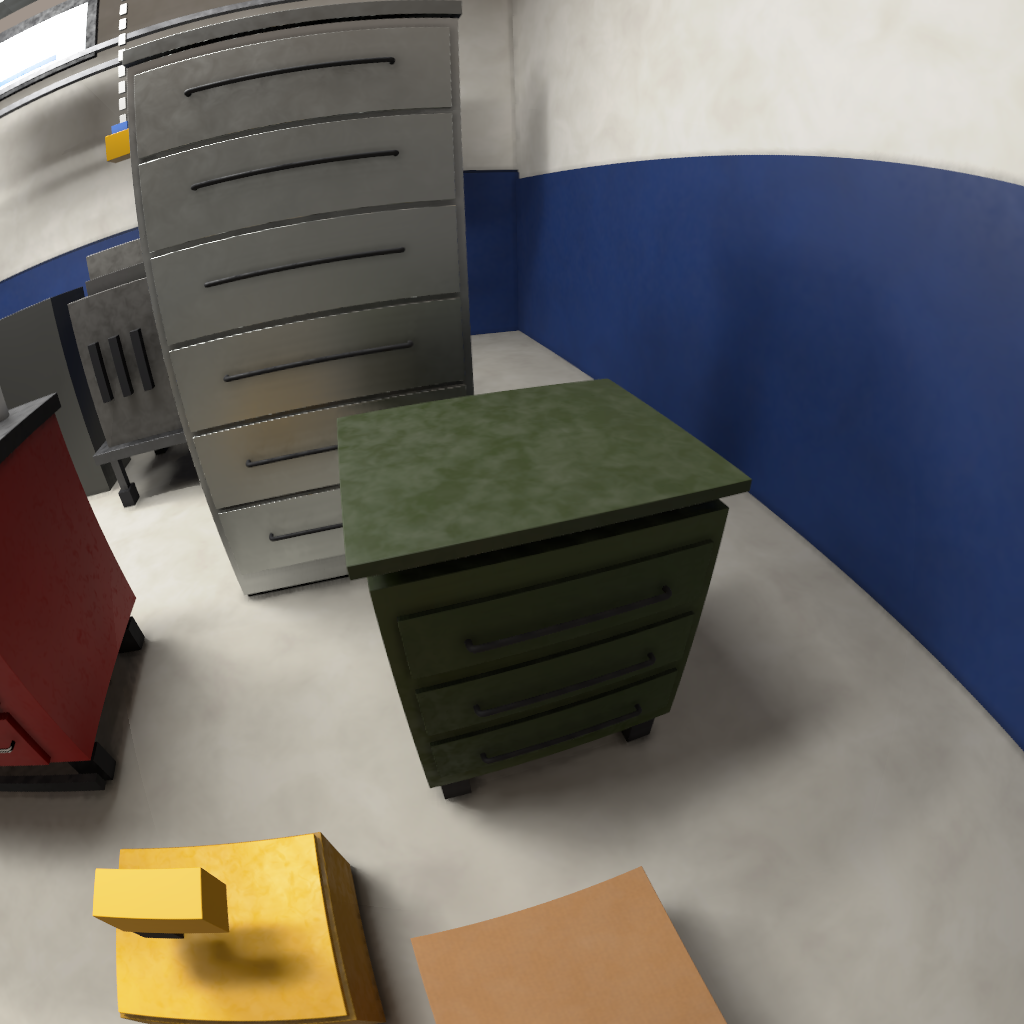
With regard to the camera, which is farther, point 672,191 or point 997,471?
point 672,191

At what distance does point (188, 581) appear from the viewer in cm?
182.6

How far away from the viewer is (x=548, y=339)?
4.307 m

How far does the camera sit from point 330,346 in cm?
138.4

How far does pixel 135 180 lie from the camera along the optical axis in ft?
3.052

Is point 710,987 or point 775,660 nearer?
point 710,987

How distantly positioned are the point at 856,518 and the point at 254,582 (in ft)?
7.518

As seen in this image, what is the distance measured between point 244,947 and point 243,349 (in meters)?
1.467

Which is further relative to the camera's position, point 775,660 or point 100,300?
point 100,300

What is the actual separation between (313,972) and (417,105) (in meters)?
1.974

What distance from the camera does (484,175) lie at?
403.9 centimetres

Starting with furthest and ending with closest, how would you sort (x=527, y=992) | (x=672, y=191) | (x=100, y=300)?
(x=672, y=191)
(x=100, y=300)
(x=527, y=992)

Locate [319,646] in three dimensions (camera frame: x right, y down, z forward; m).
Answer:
(-0.631, 0.441, 1.563)

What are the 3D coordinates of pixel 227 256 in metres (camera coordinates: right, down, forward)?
(-0.783, -0.703, 1.141)

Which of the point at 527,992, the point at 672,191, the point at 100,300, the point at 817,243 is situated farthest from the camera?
the point at 672,191

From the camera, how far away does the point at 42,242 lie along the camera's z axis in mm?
2872

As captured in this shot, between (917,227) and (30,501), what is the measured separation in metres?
2.725

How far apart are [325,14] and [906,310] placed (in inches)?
77.37

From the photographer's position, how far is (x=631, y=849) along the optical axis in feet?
3.271

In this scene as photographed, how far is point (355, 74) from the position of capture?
0.979 m

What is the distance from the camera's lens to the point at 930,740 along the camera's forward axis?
108.9cm

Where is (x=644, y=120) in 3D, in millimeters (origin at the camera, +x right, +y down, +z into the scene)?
(754, -2229, 2261)

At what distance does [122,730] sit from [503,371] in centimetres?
339.2
